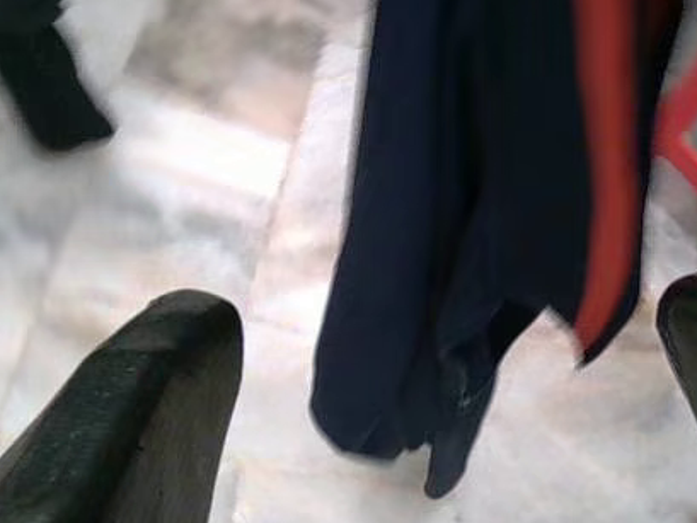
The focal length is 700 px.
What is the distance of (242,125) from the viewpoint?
42.19 inches

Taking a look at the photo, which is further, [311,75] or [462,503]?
[311,75]

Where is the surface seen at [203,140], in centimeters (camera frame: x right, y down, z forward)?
(-21.5, -18.2, 106.1)

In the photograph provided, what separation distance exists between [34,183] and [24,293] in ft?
0.572

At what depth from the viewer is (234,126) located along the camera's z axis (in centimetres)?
107.2

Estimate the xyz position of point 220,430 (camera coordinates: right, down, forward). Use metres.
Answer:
(-0.017, 0.022, 0.093)

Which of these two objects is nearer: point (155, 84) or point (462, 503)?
point (462, 503)

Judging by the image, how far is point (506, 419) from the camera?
0.875m

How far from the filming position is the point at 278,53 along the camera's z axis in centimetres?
113.8

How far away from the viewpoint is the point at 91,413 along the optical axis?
66 mm

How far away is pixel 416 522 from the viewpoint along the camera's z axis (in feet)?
2.695

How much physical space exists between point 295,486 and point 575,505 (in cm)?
34.5

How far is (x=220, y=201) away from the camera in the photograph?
1010 millimetres

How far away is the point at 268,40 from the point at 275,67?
0.061 metres

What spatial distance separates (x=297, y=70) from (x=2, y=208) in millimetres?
477

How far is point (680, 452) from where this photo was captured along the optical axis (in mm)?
845
